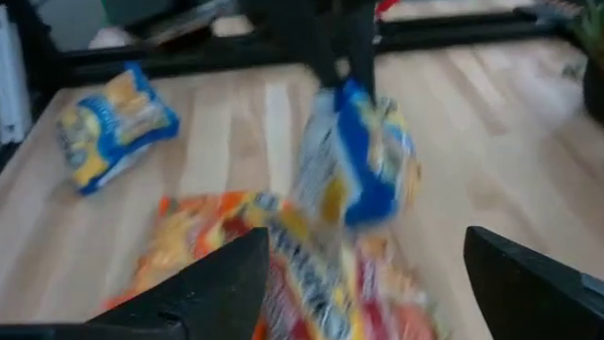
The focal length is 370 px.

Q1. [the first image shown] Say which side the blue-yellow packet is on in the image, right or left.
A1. left

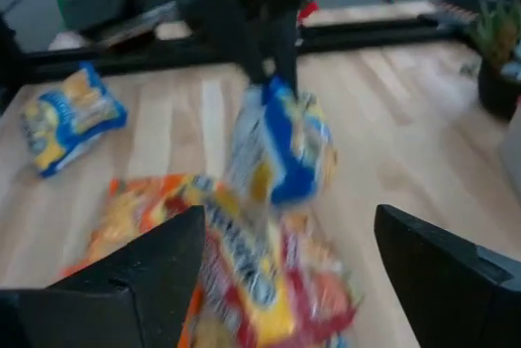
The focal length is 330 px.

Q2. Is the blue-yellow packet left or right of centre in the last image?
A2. left

